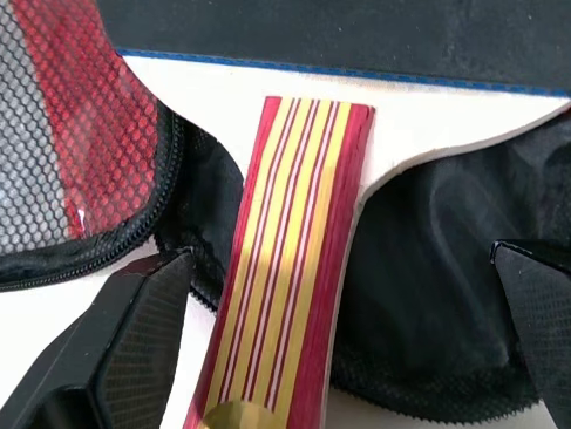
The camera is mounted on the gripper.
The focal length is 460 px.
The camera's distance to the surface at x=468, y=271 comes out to 10.4 centimeters.
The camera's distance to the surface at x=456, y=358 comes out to 10.2 centimeters.
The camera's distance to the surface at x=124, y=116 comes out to 13.9 centimeters.
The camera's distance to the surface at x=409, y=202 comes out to 11.0 centimeters.
